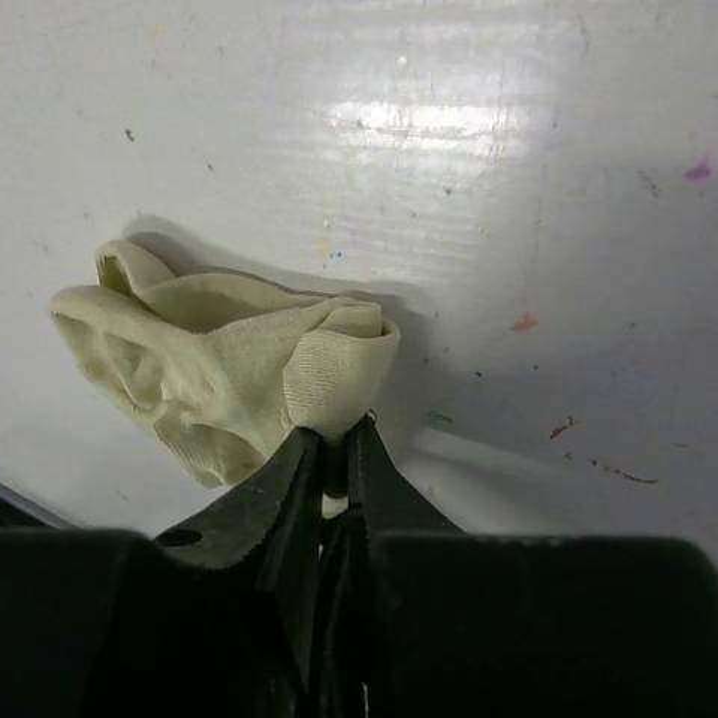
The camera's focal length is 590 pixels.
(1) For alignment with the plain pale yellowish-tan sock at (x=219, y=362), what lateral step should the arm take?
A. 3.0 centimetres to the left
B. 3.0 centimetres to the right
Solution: A
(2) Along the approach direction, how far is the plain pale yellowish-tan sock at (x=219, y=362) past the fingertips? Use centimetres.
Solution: 1.2 centimetres
